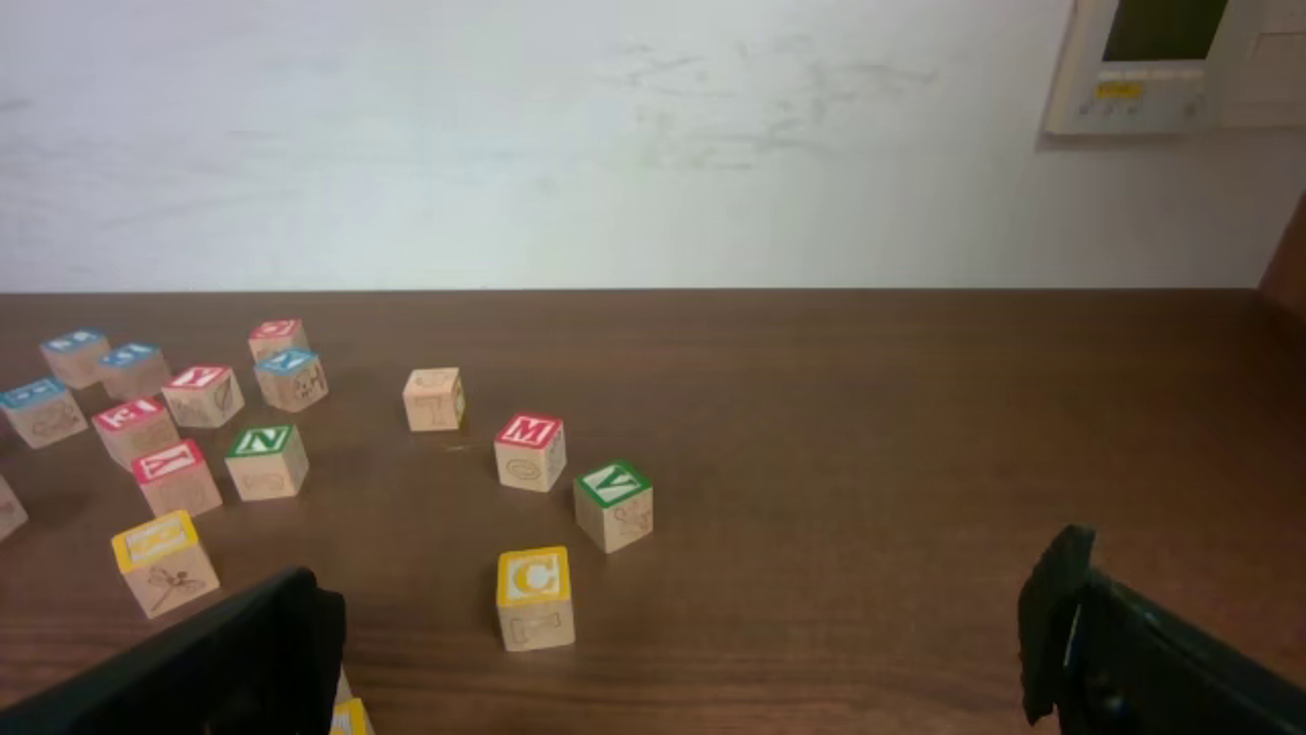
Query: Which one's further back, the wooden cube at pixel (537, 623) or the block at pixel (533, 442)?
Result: block
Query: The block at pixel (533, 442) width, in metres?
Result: 0.038
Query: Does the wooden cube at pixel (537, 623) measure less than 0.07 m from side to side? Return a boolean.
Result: True
